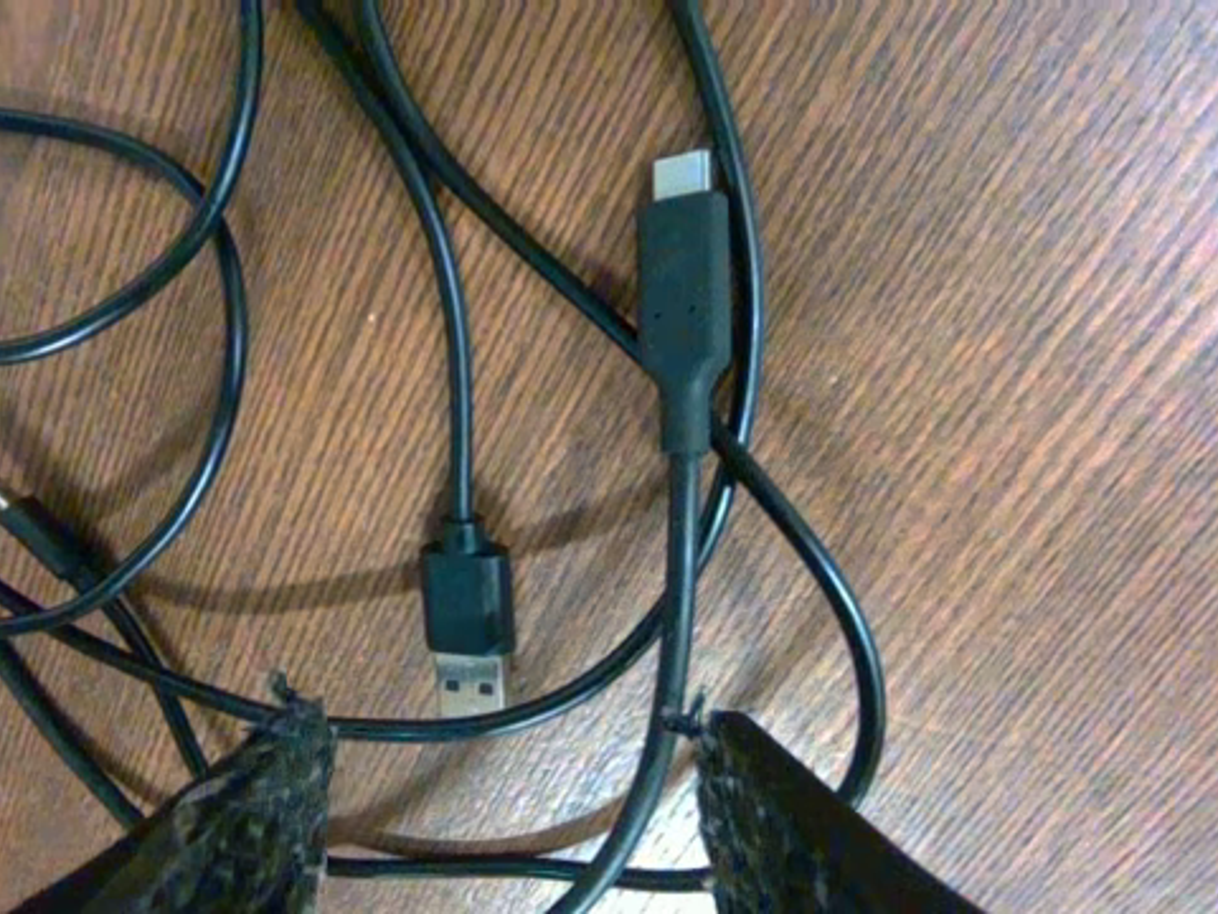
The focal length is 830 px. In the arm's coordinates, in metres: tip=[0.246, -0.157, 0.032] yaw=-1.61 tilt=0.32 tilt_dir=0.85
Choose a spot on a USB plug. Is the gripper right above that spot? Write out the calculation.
USB plug: pixel (468, 623)
Where the gripper would land: (588, 606)
Gap right in the picture ≈ -0.018 m
Gap up in the picture ≈ -0.002 m
Picture right, in the arm's axes = (cos(yaw), sin(yaw)) = (cos(-1.61), sin(-1.61)) = (-0.039, -0.999)
Picture up, in the arm's axes = (-sin(yaw), cos(yaw)) = (0.999, -0.039)
Move = gap right × picture right + gap up × picture up = -0.018 × (-0.039, -0.999) + (-0.002) × (0.999, -0.039) = (-0.001, 0.018) m
Target = tip + move = (0.246, -0.157) + (-0.001, 0.018) = (0.245, -0.139) m
Length of the move = √((-0.001)² + 0.018²) = 0.018 m
Lined up (within 0.02 m)? 0.018 < 0.02, so yes
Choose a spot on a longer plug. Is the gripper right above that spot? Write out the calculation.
Longer plug: pixel (683, 255)
Where the gripper would land: (588, 606)
Gap right in the picture ≈ 0.013 m
Gap up in the picture ≈ 0.055 m
Picture right, in the arm's axes = (cos(yaw), sin(yaw)) = (cos(-1.61), sin(-1.61)) = (-0.039, -0.999)
Picture up, in the arm's axes = (-sin(yaw), cos(yaw)) = (0.999, -0.039)
Move = gap right × picture right + gap up × picture up = 0.013 × (-0.039, -0.999) + 0.055 × (0.999, -0.039) = (0.054, -0.015) m
Target = tip + move = (0.246, -0.157) + (0.054, -0.015) = (0.300, -0.172) m
Length of the move = √(0.054² + (-0.015)²) = 0.056 m
Lined up (within 0.02 m)? 0.056 ≥ 0.02, so no
